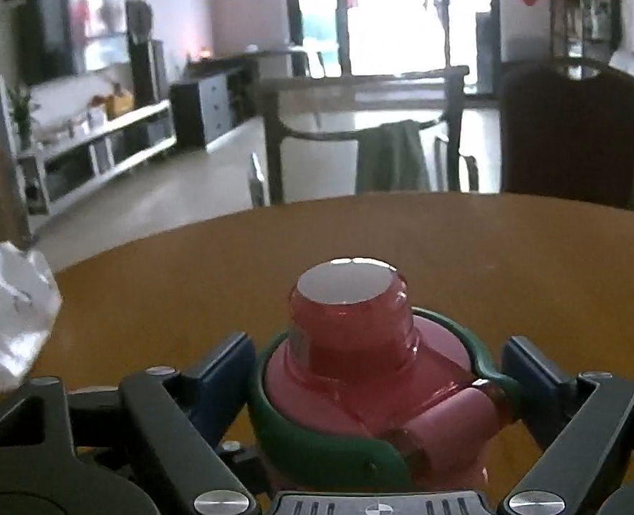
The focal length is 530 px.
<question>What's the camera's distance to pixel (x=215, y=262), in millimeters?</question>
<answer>642 millimeters</answer>
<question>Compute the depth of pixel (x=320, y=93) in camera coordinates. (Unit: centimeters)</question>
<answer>117.5 centimeters</answer>
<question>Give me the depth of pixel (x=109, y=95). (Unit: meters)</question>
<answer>3.929 meters</answer>
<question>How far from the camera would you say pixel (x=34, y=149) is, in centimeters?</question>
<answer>297.4 centimeters</answer>
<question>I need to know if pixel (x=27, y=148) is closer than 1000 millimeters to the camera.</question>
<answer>No</answer>
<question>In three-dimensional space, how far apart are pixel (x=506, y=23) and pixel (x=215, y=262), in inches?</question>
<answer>201.9 inches</answer>
